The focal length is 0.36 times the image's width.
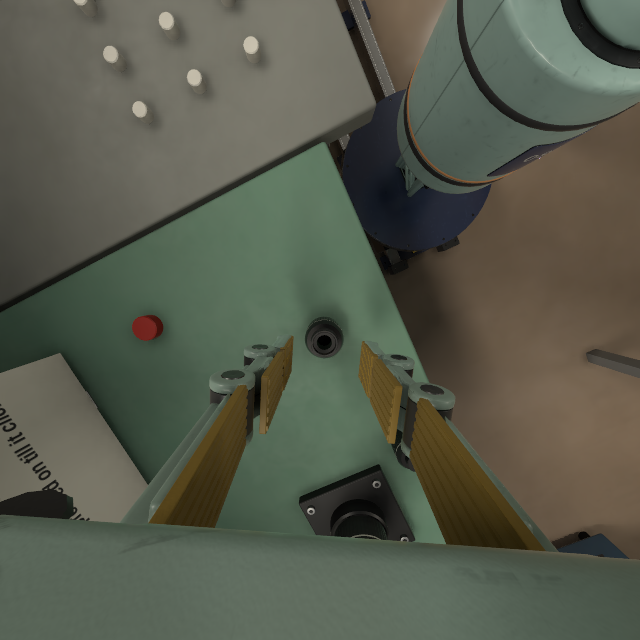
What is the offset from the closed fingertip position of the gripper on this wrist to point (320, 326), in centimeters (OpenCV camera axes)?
(-0.5, -2.9, 5.9)

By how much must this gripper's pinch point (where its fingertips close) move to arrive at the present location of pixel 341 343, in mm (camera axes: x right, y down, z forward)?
(16, -11, 62)

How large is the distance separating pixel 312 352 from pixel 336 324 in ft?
0.123

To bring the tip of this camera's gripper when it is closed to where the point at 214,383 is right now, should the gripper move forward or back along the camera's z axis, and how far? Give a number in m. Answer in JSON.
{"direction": "back", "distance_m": 0.082}

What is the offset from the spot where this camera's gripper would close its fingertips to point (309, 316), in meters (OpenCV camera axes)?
(-0.017, -0.039, 0.089)

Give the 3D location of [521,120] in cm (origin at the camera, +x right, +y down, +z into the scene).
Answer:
(26.0, -25.8, 33.1)

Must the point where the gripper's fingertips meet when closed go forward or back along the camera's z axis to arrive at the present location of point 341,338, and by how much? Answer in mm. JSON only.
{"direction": "forward", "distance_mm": 61}

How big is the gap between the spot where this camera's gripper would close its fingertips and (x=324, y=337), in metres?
0.094

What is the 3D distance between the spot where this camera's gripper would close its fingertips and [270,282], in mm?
127

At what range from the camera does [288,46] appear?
24.3 centimetres

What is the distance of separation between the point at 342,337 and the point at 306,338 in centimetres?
3.6

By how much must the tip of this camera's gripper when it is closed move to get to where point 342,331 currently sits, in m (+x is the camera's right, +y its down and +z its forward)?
(0.020, -0.022, 0.091)

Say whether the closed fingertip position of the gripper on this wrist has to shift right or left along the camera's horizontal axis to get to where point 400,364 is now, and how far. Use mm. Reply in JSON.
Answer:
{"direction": "right", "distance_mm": 46}

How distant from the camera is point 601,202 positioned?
108.7cm

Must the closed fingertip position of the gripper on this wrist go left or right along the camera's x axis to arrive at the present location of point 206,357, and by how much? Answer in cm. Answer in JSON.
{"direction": "left", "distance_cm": 13.6}

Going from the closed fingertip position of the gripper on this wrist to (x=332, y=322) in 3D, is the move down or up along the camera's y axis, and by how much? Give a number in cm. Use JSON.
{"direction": "up", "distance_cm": 3.3}

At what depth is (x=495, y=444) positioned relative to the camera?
1276 mm

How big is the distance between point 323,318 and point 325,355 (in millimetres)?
43

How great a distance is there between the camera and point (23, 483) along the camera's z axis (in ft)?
0.780

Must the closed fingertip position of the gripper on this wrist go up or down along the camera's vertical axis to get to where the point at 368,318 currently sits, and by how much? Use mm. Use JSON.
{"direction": "up", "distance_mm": 37}
